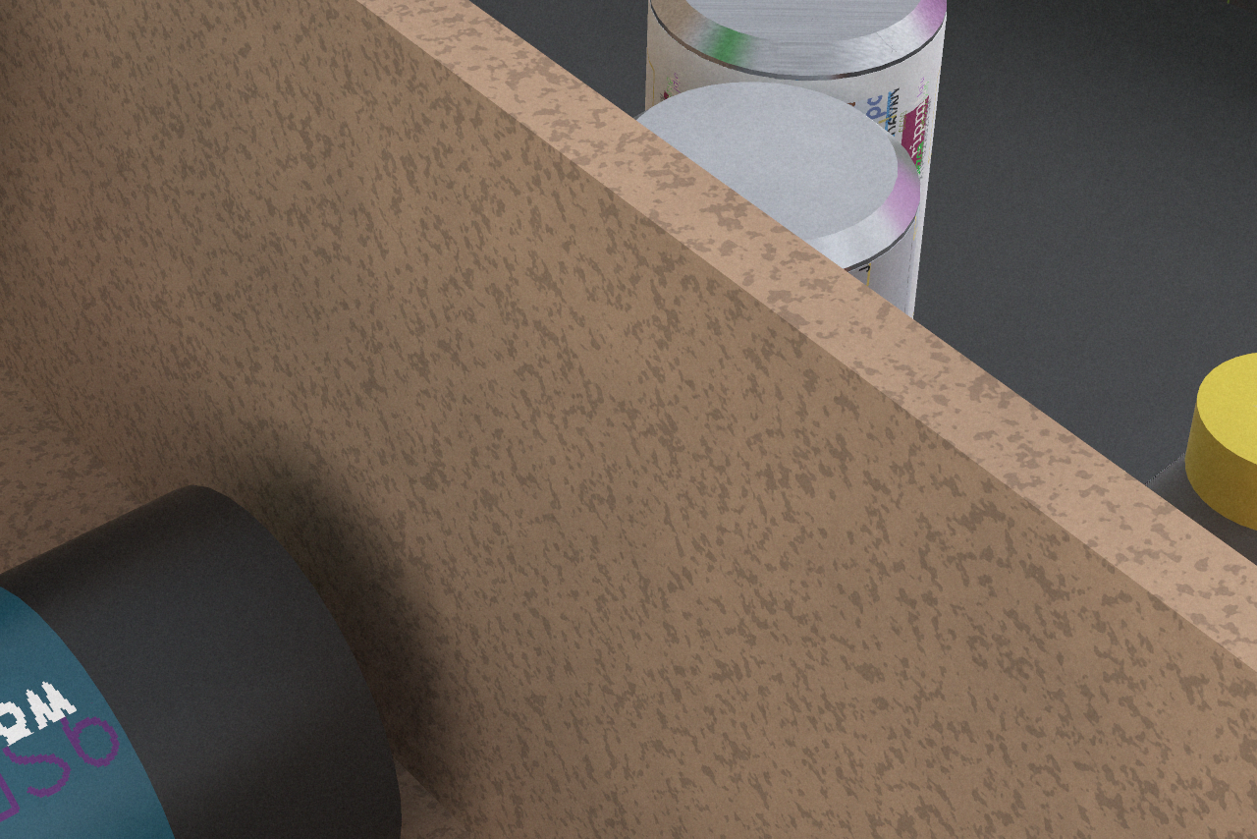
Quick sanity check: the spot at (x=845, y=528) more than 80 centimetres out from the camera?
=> No
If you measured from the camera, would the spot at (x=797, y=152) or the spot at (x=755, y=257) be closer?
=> It looks like the spot at (x=755, y=257) is nearer.
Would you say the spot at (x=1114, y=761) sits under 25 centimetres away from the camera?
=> No
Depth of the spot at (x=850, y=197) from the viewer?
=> Roughly 45 centimetres from the viewpoint.
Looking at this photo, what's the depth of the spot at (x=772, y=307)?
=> Looks like 37 centimetres.
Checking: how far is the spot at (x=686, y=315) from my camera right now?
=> It's roughly 39 centimetres from the lens.
